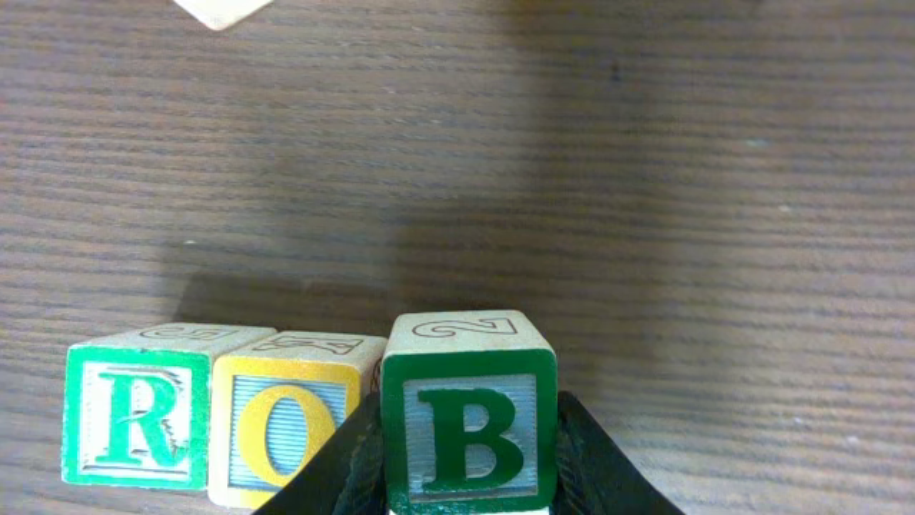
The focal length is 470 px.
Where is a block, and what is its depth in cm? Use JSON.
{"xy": [468, 365], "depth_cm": 7.7}
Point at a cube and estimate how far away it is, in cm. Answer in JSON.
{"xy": [293, 379], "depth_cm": 8.7}
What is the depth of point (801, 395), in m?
0.112
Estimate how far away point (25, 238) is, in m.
0.122
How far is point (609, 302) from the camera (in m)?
0.115
